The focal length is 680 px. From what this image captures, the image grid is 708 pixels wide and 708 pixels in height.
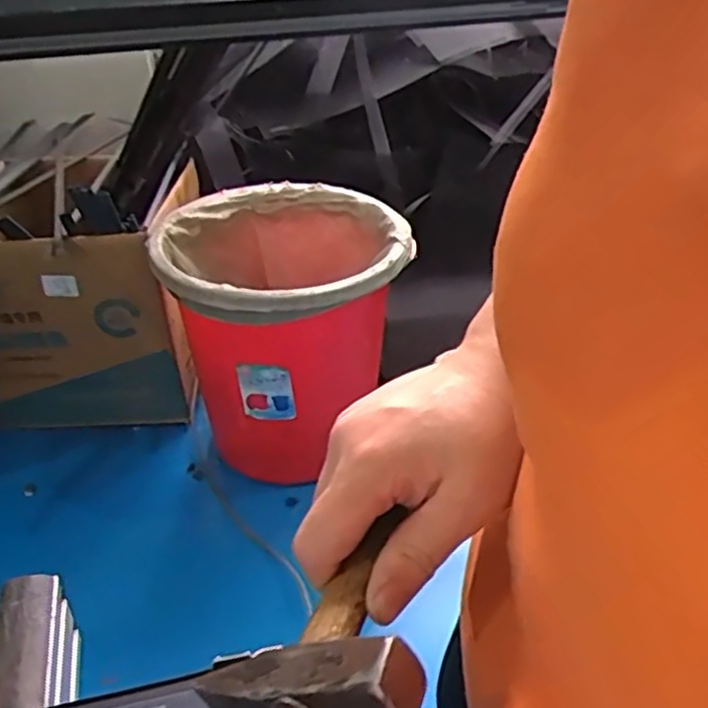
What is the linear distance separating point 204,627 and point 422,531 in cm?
127.7

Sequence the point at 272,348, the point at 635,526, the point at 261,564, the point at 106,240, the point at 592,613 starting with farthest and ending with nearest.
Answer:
the point at 272,348
the point at 261,564
the point at 106,240
the point at 592,613
the point at 635,526

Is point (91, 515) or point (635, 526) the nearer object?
point (635, 526)

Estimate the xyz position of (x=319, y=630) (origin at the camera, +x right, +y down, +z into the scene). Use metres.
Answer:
(-0.013, 0.104, 0.257)

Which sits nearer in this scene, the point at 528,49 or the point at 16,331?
the point at 16,331

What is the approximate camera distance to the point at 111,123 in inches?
77.25

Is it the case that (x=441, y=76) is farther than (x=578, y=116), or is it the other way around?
(x=441, y=76)

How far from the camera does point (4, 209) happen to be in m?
1.497

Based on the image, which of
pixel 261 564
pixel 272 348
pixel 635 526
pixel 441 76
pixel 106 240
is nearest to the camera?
pixel 635 526

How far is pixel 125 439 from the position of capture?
1.614 metres

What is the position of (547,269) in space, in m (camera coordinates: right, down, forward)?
(0.050, -0.022, 0.177)

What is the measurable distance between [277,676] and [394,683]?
0.159 feet

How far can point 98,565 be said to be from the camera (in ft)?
4.706

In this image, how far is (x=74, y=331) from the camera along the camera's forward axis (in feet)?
4.853

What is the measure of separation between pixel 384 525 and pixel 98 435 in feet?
4.791

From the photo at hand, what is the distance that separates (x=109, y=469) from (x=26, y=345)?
328 millimetres

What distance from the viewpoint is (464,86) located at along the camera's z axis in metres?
1.889

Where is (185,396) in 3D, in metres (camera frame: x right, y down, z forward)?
(-0.407, 0.104, 1.653)

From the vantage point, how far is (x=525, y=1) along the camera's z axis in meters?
1.354

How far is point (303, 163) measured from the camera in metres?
1.813

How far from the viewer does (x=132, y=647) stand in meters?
1.363

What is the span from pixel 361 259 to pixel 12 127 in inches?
45.81

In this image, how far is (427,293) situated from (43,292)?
35.72 inches
